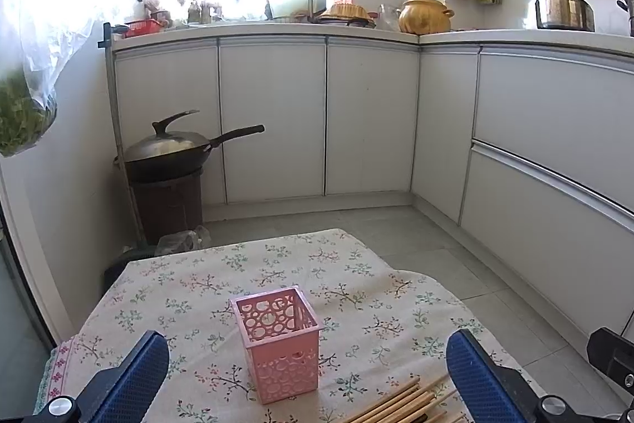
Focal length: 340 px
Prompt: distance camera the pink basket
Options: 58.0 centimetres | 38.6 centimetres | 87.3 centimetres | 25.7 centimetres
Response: 38.6 centimetres

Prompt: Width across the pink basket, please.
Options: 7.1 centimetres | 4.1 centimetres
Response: 7.1 centimetres

